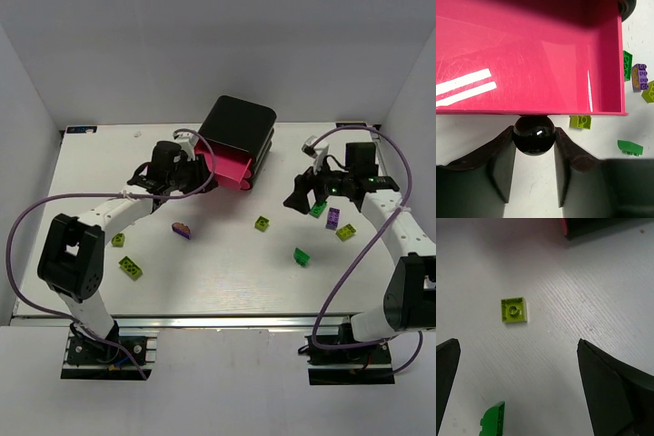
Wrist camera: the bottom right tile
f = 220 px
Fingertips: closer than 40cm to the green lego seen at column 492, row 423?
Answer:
yes
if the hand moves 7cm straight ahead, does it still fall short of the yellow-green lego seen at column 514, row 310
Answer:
yes
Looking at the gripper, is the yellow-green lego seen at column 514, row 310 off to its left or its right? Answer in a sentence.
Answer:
To reach the yellow-green lego seen at column 514, row 310, the hand has to go left.
